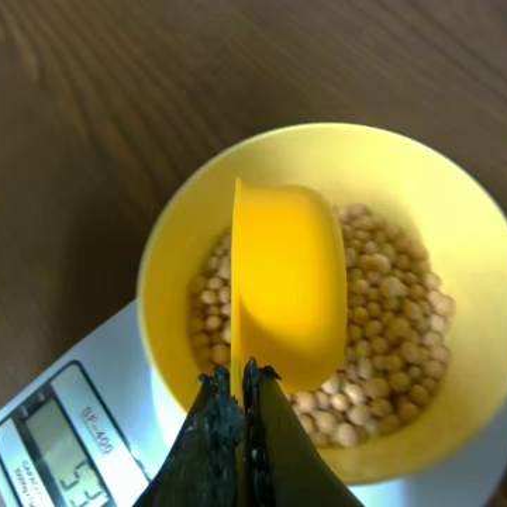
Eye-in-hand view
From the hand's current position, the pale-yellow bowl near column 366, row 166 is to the right.
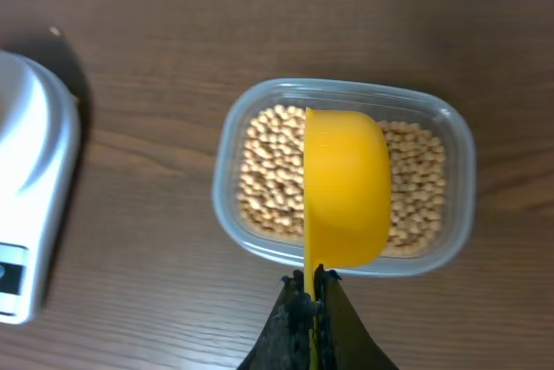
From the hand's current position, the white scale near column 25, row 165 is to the left.
